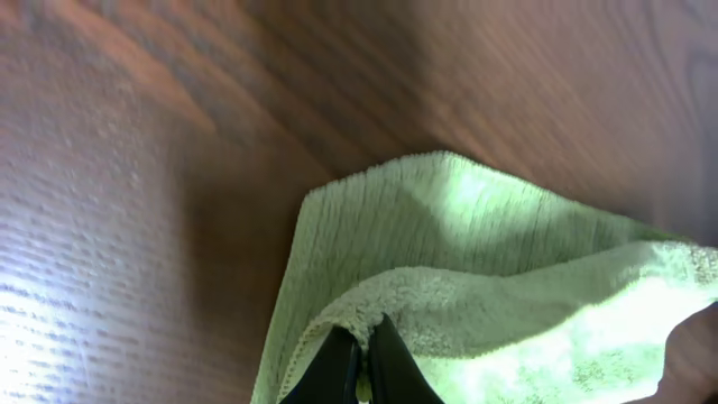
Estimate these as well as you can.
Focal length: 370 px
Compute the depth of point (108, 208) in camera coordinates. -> ~12.1 centimeters
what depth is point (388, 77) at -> ~16.8 centimeters
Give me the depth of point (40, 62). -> ~11.0 centimeters
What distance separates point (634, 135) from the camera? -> ~27.3 centimeters
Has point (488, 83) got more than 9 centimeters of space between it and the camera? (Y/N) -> Y
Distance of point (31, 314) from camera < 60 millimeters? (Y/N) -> N
